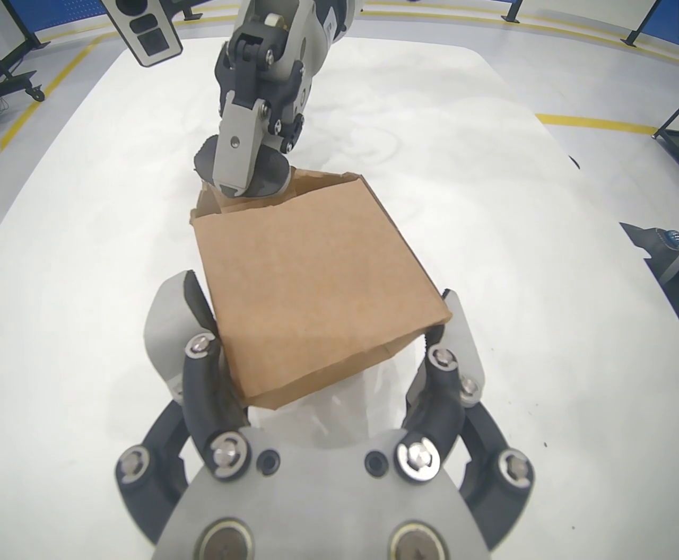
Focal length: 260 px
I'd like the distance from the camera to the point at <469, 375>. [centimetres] 8.5 centimetres
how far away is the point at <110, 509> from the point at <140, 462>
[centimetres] 10.6 centimetres
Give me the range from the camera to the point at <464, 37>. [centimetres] 184.4 centimetres
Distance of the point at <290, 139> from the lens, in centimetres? 17.4 centimetres
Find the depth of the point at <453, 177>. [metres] 0.248 metres
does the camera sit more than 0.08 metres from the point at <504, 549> yes
